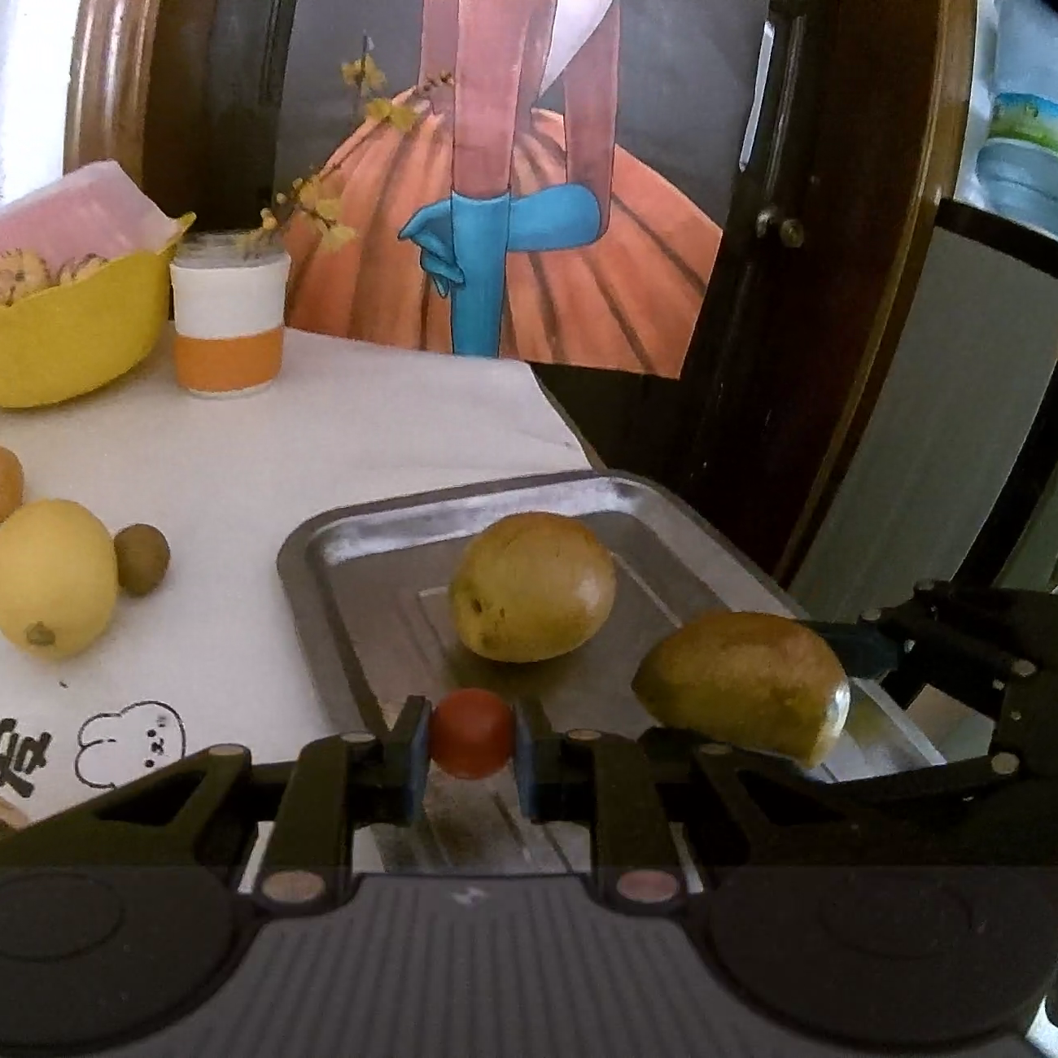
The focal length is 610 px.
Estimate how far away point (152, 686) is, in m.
0.19
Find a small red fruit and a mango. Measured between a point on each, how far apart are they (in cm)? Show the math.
Small red fruit: pixel (472, 730), depth: about 14.1 cm
Mango: pixel (743, 679), depth: about 14.8 cm
Offset in the image plane: about 7.3 cm
Depth offset = 14.8 - 14.1 = 0.7 cm
Total distance = sqrt(offset in the image plane^2 + depth offset^2) = sqrt(7.3^2 + 0.7^2) = 7.3 cm
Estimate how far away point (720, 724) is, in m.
0.15
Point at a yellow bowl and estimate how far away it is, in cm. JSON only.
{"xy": [58, 329], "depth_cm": 28.1}
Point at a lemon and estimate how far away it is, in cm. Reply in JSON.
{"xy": [49, 576], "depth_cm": 16.5}
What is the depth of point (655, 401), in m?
0.86
